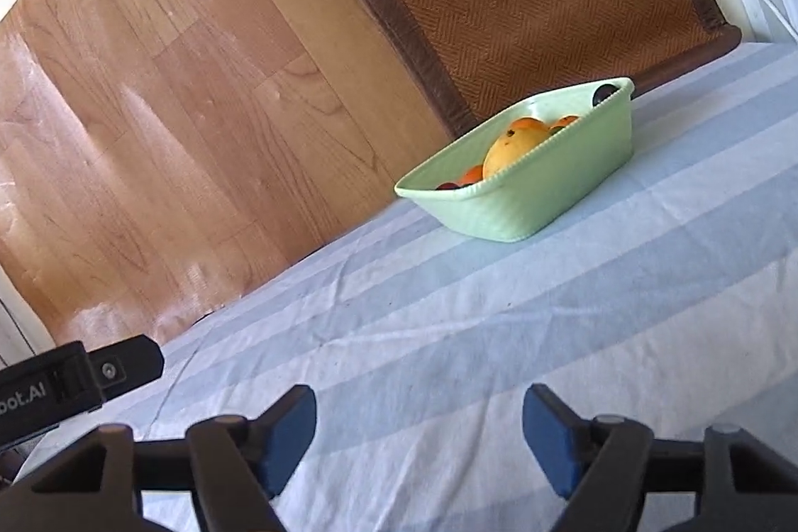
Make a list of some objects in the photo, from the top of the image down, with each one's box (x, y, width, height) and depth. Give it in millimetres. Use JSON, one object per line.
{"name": "light green plastic basket", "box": [395, 78, 239, 164], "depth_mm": 336}
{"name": "yellow orange fruit", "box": [483, 123, 68, 56], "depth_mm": 351}

